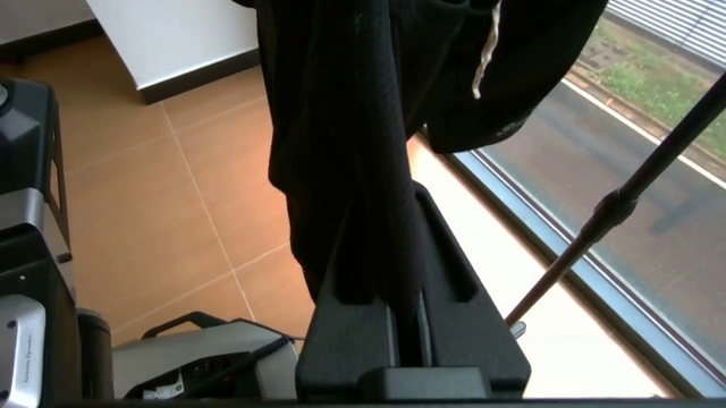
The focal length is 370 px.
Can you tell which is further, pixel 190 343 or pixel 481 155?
pixel 481 155

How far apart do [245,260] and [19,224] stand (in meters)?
0.94

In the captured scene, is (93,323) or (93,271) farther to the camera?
(93,271)

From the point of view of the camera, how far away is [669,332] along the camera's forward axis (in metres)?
1.07

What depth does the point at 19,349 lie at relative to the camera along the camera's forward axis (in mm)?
308

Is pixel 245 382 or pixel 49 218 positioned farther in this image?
pixel 245 382

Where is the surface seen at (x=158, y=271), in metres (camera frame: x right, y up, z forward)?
(-0.714, -0.234, 1.269)

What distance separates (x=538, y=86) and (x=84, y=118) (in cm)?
195.2

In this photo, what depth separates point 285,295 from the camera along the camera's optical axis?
1216 mm

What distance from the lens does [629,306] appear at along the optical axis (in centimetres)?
109.3

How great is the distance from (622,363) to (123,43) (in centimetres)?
219.9

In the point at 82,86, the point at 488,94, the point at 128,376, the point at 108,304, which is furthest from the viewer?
the point at 82,86

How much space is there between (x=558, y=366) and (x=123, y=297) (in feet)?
4.52

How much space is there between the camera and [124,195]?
1.45 meters

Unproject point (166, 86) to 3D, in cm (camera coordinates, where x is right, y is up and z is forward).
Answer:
(-95.0, 57.1, 175.6)

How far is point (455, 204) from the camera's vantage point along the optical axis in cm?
135.0

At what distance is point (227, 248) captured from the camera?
1318 millimetres

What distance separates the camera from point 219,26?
5.724 ft

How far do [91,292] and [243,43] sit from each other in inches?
52.33

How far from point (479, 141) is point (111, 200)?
4.682ft

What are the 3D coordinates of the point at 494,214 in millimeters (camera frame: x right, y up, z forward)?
(472, -37, 1318)

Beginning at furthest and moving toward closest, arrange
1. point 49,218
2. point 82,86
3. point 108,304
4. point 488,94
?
1. point 82,86
2. point 108,304
3. point 488,94
4. point 49,218

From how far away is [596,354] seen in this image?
1.04m
